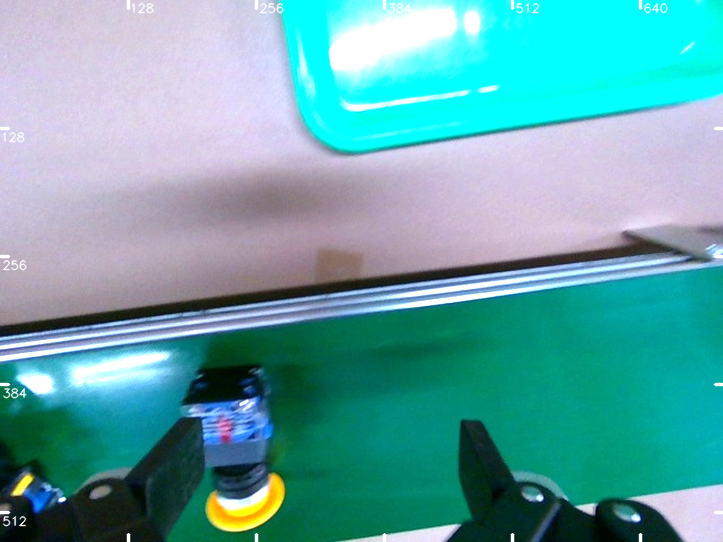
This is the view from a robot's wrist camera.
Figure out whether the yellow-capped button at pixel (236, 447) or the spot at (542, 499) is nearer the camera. the spot at (542, 499)
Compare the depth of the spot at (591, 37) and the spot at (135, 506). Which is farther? the spot at (591, 37)
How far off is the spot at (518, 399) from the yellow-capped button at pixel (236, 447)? roughly 0.150 metres
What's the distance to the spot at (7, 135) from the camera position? roughly 0.246 metres
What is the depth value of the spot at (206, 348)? roughly 0.219 metres
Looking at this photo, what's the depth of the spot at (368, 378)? roughly 0.229 metres
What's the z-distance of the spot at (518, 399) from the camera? roughly 0.240 metres
